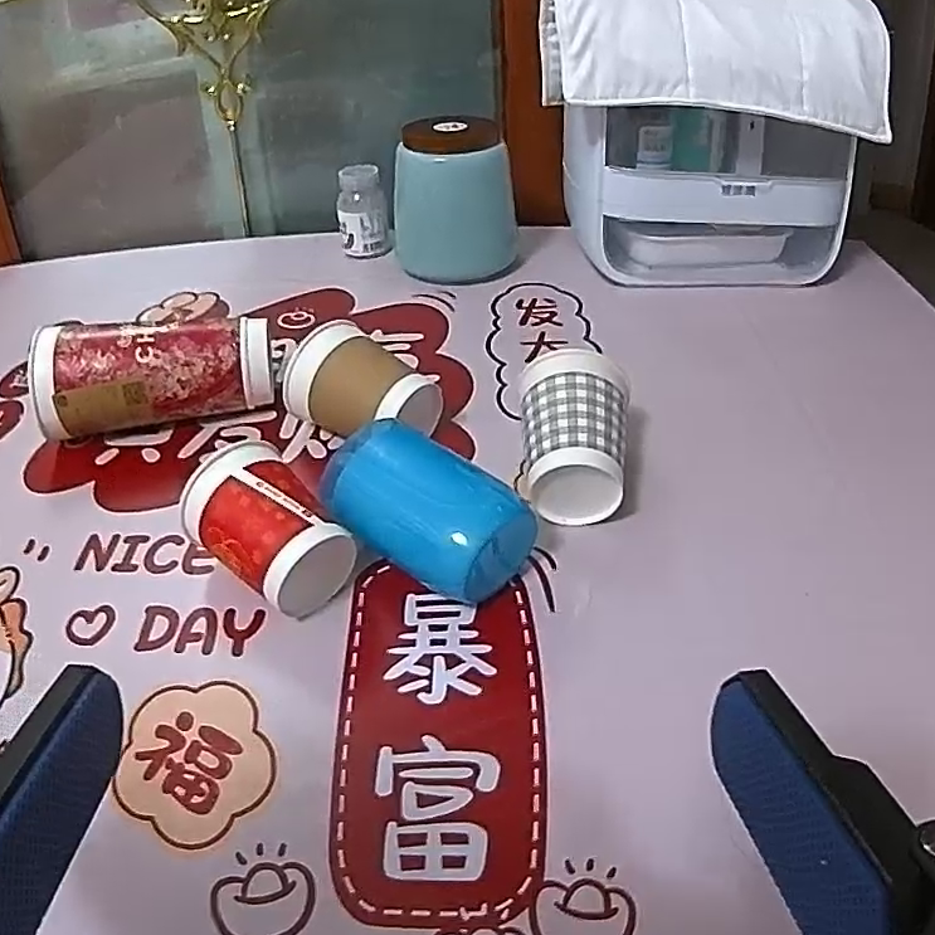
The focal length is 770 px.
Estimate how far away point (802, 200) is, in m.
0.591
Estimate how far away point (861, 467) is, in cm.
46.5
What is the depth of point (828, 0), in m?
0.496
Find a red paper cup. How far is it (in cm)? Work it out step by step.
Position in the image: (246, 502)
Edge pixels: (202, 463), (335, 595)
Size in the image = sqrt((335 - 202)^2 + (595 - 463)^2) = 187 px
Real size: about 9.9 cm
Depth = focal length * real size / size in the image = 770 * 9.9 / 187 = 40.8 cm
